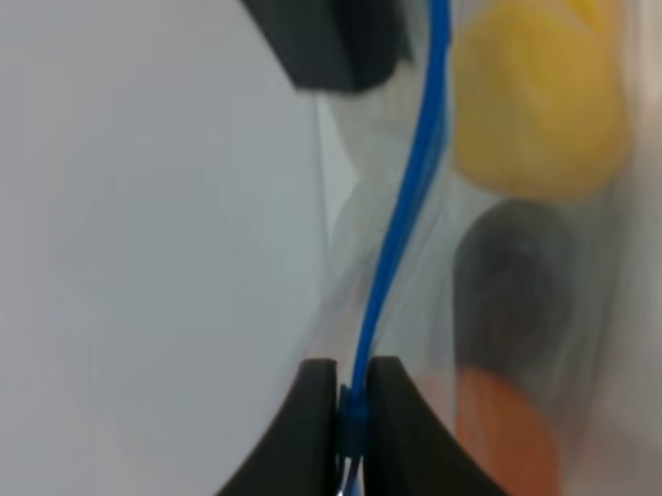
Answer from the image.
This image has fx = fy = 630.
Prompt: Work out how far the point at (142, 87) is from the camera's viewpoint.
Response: Approximately 39.6 cm.

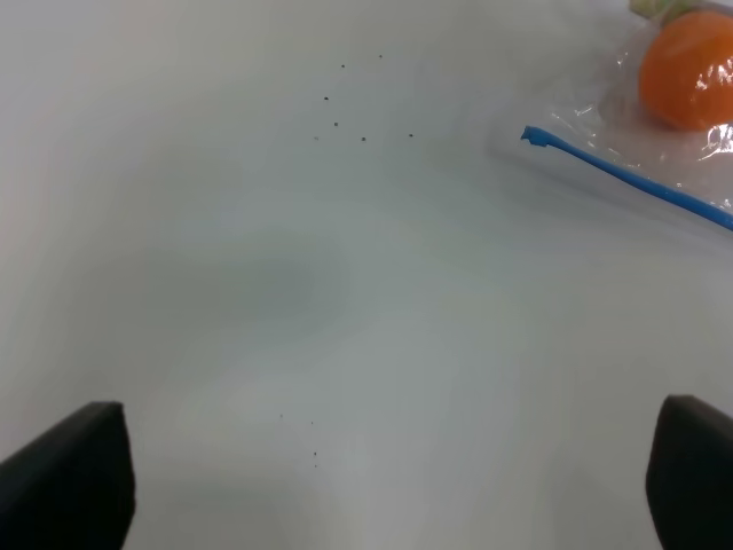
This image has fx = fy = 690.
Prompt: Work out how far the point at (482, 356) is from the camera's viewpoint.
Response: Approximately 35.3 cm.

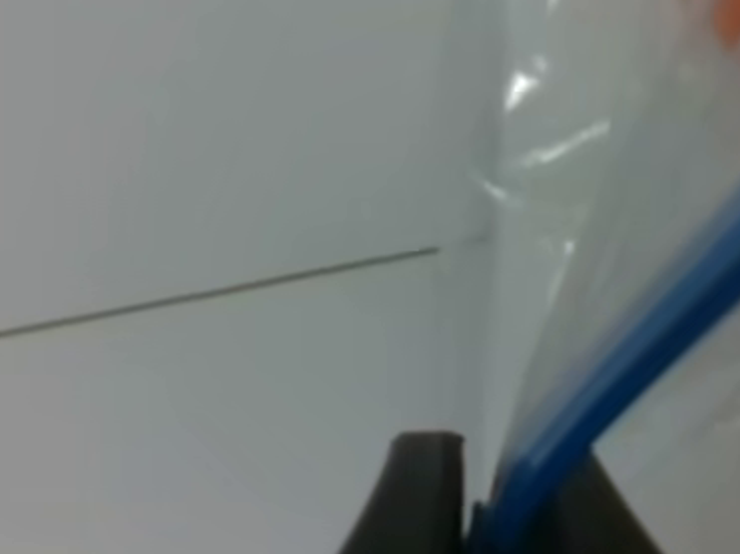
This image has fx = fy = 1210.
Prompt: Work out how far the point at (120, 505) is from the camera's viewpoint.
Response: Approximately 37.8 cm.

